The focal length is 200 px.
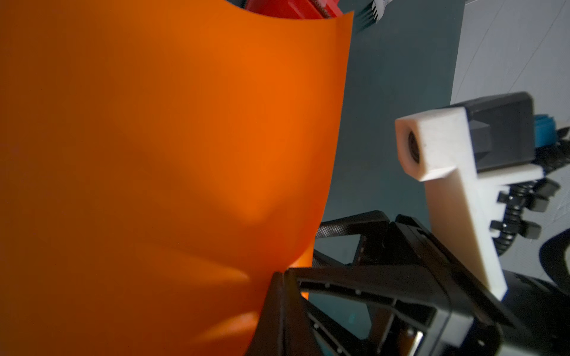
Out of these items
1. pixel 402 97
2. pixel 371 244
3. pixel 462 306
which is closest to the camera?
pixel 462 306

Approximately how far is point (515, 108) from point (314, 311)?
0.129 m

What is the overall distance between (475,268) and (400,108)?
28.6 centimetres

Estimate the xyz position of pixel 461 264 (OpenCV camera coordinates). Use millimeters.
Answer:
(93, 45, 104)

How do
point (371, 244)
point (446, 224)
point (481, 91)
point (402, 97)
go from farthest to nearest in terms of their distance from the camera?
point (481, 91), point (402, 97), point (371, 244), point (446, 224)

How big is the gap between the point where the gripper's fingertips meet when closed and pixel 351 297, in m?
0.035

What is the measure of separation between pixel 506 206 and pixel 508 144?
0.028 m

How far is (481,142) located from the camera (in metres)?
0.086

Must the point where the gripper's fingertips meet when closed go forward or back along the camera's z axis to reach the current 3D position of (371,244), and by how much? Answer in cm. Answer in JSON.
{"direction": "forward", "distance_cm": 5.2}

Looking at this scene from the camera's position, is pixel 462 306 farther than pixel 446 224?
No

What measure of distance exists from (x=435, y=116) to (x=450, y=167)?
0.90 inches

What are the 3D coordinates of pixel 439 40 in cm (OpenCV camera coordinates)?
(30.4, -23.8, 38.5)

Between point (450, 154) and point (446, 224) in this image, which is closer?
point (450, 154)

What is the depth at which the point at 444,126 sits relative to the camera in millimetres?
88

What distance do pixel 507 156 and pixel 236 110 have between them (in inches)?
4.43

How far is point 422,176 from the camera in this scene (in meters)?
0.097

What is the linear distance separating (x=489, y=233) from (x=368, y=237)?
67 millimetres

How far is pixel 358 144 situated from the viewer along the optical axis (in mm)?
269

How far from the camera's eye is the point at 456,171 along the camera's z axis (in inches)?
3.54

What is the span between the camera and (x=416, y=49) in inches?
13.12

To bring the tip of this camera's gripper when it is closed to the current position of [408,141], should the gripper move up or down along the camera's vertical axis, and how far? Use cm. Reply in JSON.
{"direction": "up", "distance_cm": 6.6}

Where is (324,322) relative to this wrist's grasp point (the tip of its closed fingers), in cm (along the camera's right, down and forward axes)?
(2.3, 2.5, 1.3)

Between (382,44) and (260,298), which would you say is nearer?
(260,298)

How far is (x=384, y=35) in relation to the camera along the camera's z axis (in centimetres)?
27.7

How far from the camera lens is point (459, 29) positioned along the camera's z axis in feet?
1.455

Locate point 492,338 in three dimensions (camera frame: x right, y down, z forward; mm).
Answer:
(83, 62, 79)

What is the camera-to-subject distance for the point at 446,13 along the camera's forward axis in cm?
39.2
